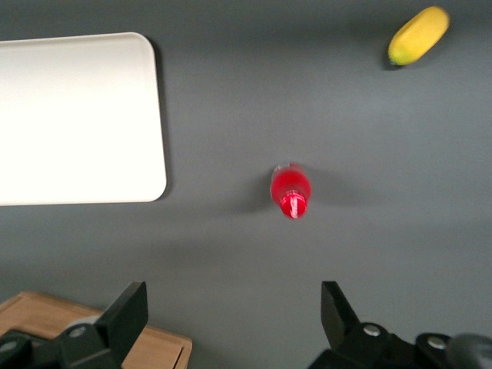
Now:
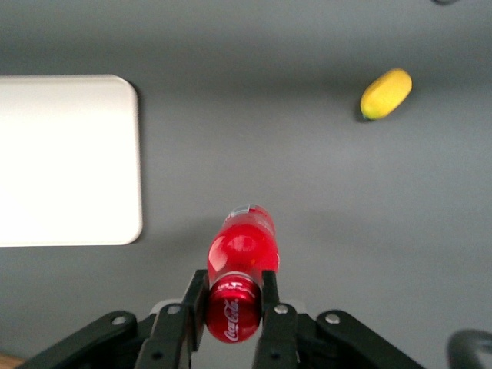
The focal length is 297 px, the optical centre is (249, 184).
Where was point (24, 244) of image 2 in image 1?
[60, 203]
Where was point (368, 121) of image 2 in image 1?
[397, 68]
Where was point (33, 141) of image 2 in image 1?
[58, 102]
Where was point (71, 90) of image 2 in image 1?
[90, 49]
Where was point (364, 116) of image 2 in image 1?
[392, 62]
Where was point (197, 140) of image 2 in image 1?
[217, 95]
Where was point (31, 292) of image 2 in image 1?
[71, 246]
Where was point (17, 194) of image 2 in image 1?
[49, 155]
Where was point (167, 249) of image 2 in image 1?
[192, 205]
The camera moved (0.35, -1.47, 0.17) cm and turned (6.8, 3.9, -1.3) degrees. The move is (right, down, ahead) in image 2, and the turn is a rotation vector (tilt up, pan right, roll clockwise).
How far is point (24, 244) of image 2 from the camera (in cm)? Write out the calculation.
Same point in image 1: (60, 203)
Lens distortion: small
With the camera's turn undone = (60, 203) rotated by (-6.8, -3.9, 1.3) degrees = (26, 236)
Parallax in y = 236 − 244 = -8 px, too small to triangulate
Depth ≈ 47.9 cm
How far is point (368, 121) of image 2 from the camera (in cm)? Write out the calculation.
Same point in image 1: (397, 68)
Lens distortion: small
With the camera's turn undone = (397, 68) rotated by (-6.8, -3.9, 1.3) degrees = (370, 113)
Parallax in y = 113 − 121 = -8 px, too small to triangulate
Depth ≈ 47.7 cm
